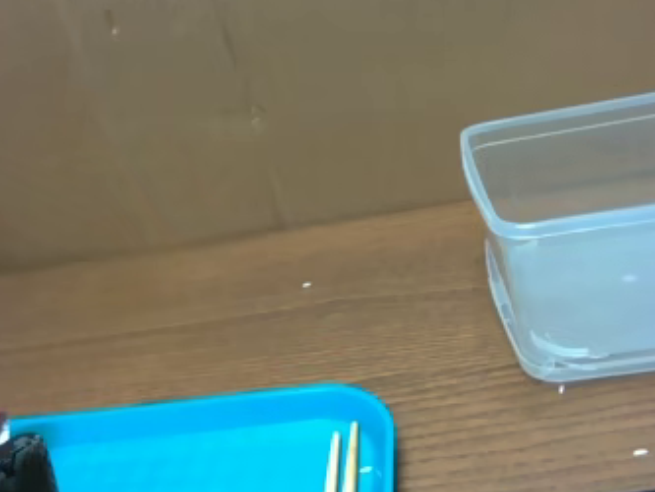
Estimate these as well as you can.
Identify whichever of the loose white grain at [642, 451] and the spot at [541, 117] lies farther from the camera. The spot at [541, 117] is farther.
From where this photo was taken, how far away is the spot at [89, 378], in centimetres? I'd estimate 49.1 centimetres.
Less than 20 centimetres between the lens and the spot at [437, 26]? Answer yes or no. No
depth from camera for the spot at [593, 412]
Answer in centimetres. Close to 34.2 centimetres.
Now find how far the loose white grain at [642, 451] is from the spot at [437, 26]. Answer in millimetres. I'd say 385 millimetres.
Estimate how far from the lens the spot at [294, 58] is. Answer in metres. It's roughly 0.578 metres from the lens.
